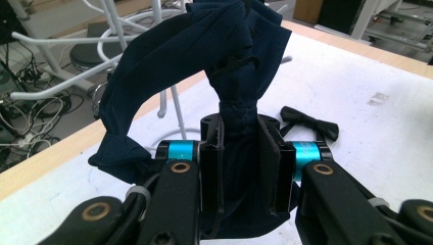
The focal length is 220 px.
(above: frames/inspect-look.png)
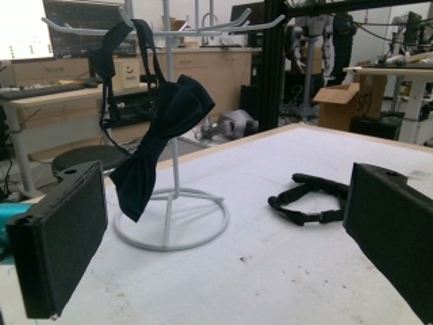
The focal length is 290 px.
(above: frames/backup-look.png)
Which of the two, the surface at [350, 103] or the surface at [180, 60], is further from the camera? the surface at [180, 60]
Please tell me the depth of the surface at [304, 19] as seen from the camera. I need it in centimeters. roughly 329.6cm
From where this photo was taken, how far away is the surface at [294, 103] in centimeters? roughly 369.8cm
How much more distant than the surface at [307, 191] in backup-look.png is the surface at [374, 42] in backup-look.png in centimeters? roughly 307.4cm
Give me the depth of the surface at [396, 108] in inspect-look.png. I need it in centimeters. roughly 40.3cm
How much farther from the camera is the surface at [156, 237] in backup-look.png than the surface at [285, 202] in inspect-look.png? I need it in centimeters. 23.4cm
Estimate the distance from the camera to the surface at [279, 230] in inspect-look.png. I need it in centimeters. roughly 26.6cm
